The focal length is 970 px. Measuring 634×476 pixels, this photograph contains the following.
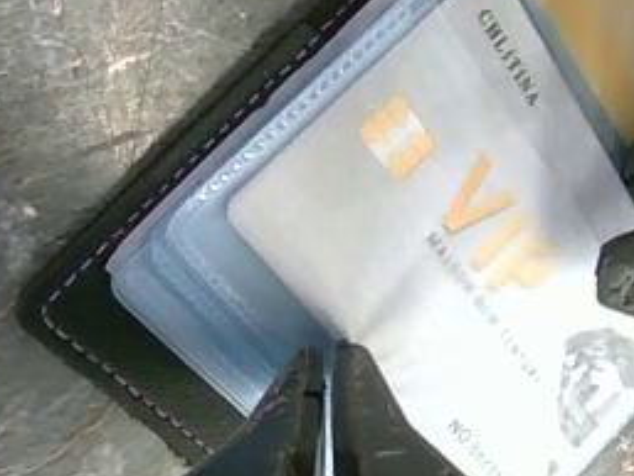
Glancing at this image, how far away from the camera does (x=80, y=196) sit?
0.134 metres

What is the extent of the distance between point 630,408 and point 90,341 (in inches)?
4.14

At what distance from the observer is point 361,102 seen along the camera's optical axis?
14.1 cm

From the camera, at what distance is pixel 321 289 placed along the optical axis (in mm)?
146

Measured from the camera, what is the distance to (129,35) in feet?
0.428

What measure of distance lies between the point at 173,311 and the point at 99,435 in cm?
2.4

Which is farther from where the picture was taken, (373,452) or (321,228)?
(321,228)

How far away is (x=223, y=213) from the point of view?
13.6cm

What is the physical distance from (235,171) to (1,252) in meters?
0.034

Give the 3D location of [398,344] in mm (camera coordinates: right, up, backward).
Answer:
(13, -17, -155)

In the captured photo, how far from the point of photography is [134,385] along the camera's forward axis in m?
0.143

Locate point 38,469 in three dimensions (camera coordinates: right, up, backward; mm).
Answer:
(-41, -35, -144)

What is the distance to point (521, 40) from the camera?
14.9 centimetres

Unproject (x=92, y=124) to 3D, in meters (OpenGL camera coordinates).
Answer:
(-0.030, 0.015, -0.132)

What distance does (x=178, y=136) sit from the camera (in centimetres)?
13.8

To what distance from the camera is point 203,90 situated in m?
0.137

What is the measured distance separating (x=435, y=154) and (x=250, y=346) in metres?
0.040

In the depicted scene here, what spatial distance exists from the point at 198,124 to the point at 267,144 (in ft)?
0.034
